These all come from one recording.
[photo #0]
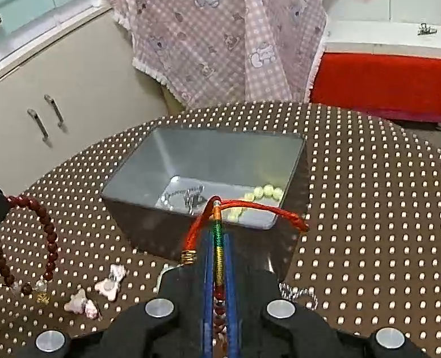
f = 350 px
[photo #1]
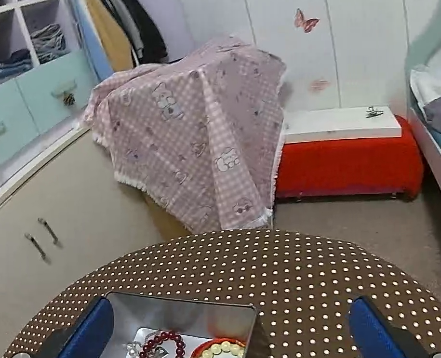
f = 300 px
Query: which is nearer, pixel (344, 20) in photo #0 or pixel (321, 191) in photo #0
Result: Pixel (321, 191) in photo #0
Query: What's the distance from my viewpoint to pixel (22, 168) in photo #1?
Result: 32.2 in
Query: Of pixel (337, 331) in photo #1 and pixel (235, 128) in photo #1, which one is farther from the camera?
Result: Pixel (235, 128) in photo #1
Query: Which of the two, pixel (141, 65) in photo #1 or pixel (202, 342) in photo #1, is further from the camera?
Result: Pixel (141, 65) in photo #1
